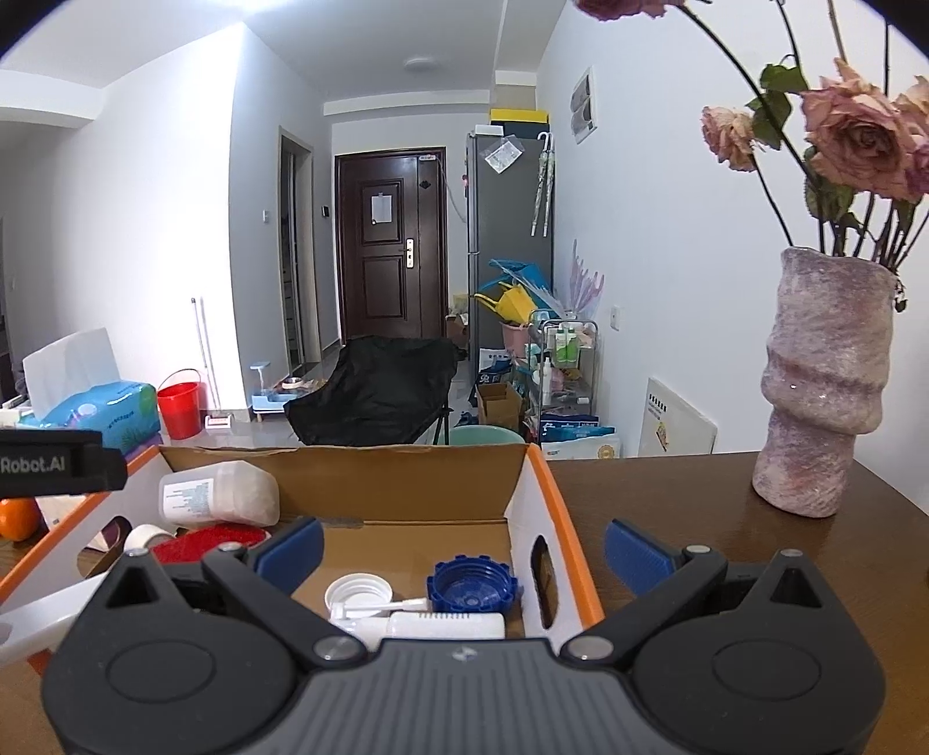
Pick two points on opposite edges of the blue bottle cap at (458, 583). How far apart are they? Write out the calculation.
Physical span ≈ 5.4 cm
Endpoints: (426, 583), (518, 585)
Apparent span = √((518 - 426)² + (585 - 583)²) = 92 px
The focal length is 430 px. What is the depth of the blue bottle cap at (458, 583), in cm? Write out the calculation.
Distance from the camera = focal length × physical span / apparent span = 430 × 5.4 / 92 = 25.2 cm
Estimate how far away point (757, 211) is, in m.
0.664
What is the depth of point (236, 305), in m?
2.323
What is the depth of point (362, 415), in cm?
153.2
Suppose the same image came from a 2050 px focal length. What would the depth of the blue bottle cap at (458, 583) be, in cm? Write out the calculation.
Distance from the camera = focal length × physical span / apparent span = 2050 × 5.4 / 92 = 120.3 cm
